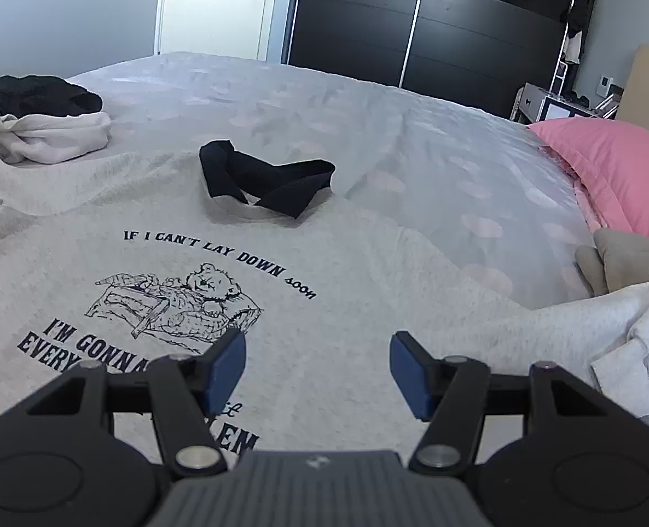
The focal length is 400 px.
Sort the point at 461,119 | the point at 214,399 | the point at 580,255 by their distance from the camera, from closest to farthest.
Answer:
the point at 214,399 → the point at 580,255 → the point at 461,119

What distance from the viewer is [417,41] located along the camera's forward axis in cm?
206.3

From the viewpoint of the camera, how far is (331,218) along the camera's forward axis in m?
0.489

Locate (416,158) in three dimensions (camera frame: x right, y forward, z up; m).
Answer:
(0.185, 0.797, 0.210)

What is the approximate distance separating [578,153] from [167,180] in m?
0.944

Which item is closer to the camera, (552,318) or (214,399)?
(214,399)

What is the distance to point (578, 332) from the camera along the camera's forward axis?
1.051 feet

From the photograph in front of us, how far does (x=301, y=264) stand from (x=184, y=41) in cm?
252.4

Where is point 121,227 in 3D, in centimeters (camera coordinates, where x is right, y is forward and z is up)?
(-22.2, 41.2, 3.7)

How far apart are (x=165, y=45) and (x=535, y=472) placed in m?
2.930

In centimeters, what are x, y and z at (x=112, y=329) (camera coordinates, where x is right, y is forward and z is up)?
(-17.4, 30.7, -5.6)

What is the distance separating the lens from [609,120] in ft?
2.854

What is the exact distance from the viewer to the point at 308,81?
125.5 cm

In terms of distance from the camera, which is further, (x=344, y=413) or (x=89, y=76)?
(x=89, y=76)

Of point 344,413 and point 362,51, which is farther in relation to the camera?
point 362,51

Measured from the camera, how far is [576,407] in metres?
0.072

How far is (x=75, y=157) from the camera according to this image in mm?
554

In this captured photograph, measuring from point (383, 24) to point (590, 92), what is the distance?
48.04 inches

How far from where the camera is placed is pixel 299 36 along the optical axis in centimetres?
221.3

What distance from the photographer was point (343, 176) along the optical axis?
65.3 centimetres

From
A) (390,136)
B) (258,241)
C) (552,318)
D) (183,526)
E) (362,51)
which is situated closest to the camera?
(183,526)

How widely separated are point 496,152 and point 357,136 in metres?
0.397

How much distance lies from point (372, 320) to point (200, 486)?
0.329m
